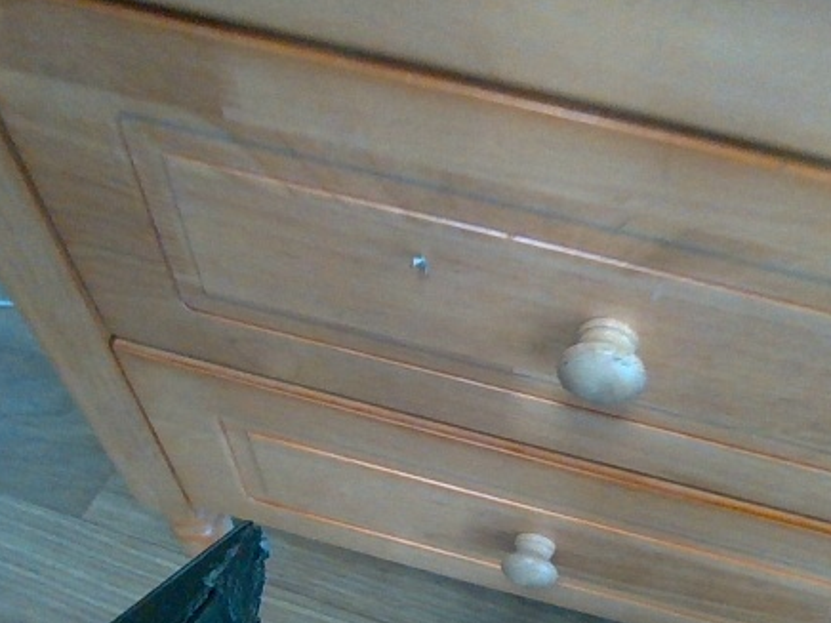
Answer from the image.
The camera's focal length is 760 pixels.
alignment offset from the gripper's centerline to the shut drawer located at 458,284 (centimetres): left by 2.0, down by 2.0
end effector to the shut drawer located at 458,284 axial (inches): 5.1
